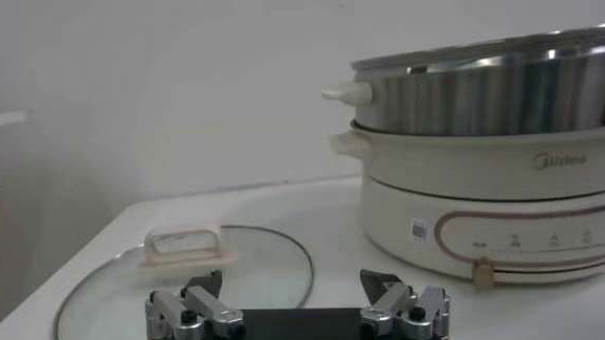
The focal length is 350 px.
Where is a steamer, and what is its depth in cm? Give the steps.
Location: (479, 209)
Edges: (462, 46), (493, 281)
Size in pixels = sqrt((493 - 462)^2 + (281 - 46)^2) = 237 px
Real size ≈ 20.4 cm
Distance from the camera = focal length * real size / size in pixels = 350 * 20.4 / 237 = 30.1 cm
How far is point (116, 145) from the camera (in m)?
0.71
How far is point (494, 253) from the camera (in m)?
0.30
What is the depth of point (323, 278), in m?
0.38
